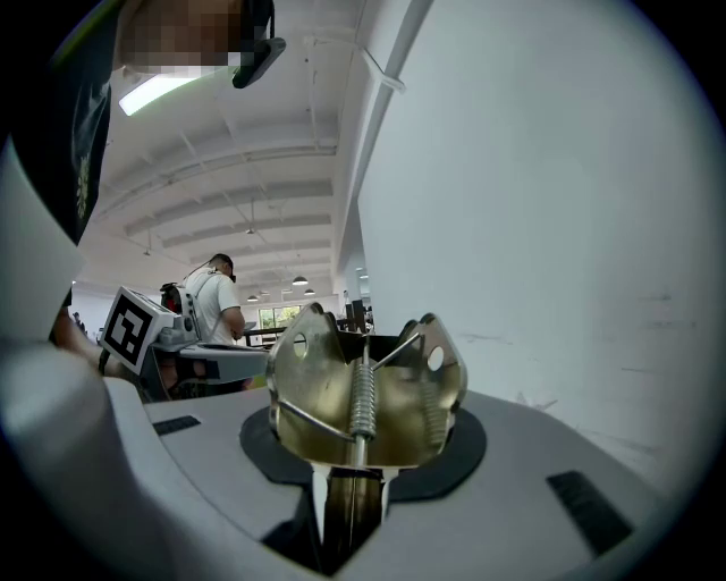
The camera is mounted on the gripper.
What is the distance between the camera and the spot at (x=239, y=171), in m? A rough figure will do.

2.12 m

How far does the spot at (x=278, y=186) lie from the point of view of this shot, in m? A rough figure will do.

2.77 m

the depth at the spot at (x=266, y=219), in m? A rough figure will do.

3.70 m

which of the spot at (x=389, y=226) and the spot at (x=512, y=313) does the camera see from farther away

the spot at (x=389, y=226)

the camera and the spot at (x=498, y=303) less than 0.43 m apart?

yes

